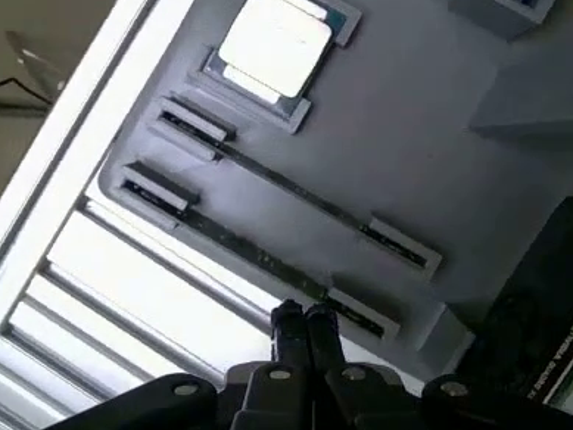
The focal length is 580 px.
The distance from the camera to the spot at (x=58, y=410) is 12.1 inches.
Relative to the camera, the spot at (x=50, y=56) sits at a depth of 45.3 inches.
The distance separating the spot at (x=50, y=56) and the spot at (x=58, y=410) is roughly 40.0 inches.
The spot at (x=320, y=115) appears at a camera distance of 10.8 inches.
